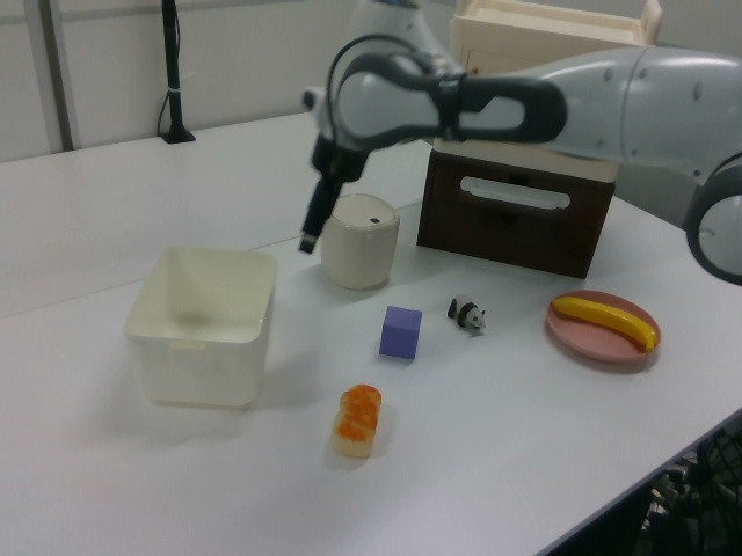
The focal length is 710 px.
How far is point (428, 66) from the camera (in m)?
0.790
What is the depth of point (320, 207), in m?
0.930
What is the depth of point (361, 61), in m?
0.756
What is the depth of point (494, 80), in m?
0.688
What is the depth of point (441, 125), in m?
0.719
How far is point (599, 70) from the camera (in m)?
0.663
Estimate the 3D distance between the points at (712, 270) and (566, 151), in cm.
18.1
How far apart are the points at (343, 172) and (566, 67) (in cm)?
34.6
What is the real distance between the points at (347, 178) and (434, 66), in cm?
20.8
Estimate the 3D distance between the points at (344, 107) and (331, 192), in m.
0.200
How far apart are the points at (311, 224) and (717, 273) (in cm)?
51.6
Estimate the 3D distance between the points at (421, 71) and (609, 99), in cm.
21.4
